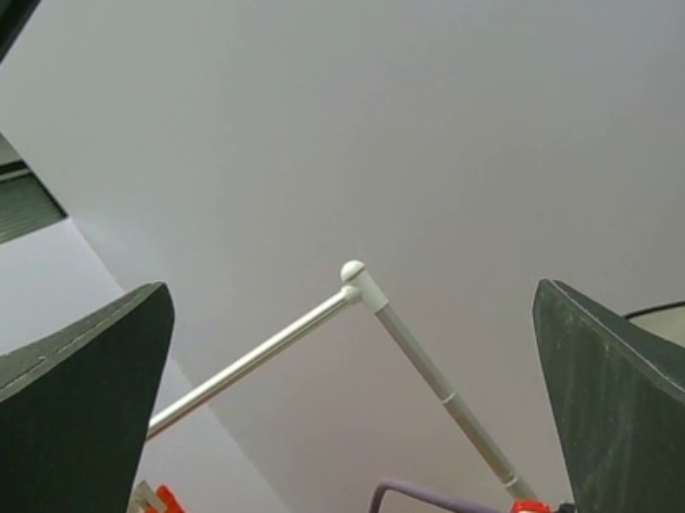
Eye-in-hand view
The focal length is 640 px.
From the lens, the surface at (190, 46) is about 0.977 m away.
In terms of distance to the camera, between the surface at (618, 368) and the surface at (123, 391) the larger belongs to the surface at (123, 391).
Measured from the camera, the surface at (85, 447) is 0.110 m away.
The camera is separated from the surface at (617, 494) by 0.100 m.
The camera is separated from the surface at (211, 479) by 1.183 m.
